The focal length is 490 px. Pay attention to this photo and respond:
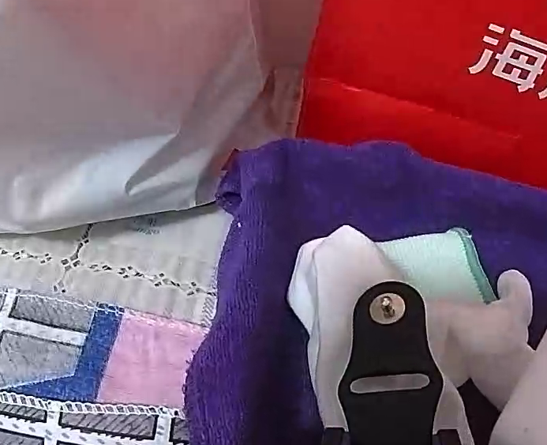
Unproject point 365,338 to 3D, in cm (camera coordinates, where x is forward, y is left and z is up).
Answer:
(12.5, -2.4, -3.1)

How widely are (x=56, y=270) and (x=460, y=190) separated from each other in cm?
17.7

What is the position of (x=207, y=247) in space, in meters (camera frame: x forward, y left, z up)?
(0.209, 0.029, -0.010)

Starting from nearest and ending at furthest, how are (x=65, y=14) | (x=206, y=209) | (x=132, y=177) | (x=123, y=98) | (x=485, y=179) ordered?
(x=65, y=14)
(x=123, y=98)
(x=132, y=177)
(x=485, y=179)
(x=206, y=209)

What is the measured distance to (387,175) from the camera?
201 mm

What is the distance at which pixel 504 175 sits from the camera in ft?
0.729

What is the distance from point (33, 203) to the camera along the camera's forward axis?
0.173 metres

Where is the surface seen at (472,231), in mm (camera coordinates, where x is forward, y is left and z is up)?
(209, -90, -2)

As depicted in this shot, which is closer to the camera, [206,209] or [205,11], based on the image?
[205,11]

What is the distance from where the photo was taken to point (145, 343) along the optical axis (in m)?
0.176

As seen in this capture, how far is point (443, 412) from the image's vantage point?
11.3 cm

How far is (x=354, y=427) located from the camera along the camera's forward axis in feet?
0.368

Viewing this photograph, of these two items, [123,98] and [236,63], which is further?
[236,63]

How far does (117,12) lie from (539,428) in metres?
0.159

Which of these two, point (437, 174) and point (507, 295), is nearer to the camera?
point (507, 295)

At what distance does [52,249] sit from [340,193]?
0.415 feet

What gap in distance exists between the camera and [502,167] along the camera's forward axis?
0.718ft

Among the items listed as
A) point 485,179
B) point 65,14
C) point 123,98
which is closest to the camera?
point 65,14

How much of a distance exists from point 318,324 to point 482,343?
0.056m

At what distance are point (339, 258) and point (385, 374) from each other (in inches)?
1.73

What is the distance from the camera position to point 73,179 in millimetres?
173

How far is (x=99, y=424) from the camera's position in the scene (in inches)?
6.05
